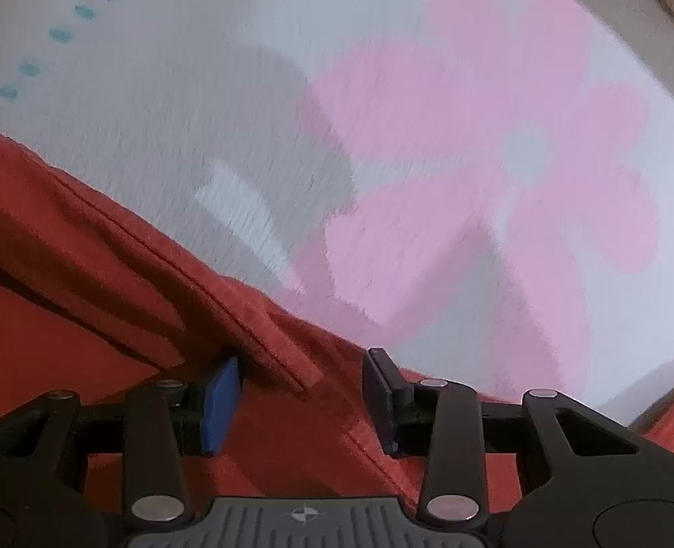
The image puts the surface at (x=434, y=119) at a depth of 7.8 inches.
Between the surface at (x=589, y=209) and the bed at pixel (x=174, y=81), the one that lies farther from the camera is the surface at (x=589, y=209).
Taking depth into account, the surface at (x=359, y=72) and the bed at pixel (x=174, y=81) are 2.9 inches apart.
Of the surface at (x=419, y=179) and the surface at (x=100, y=307), the camera is closer to the surface at (x=100, y=307).
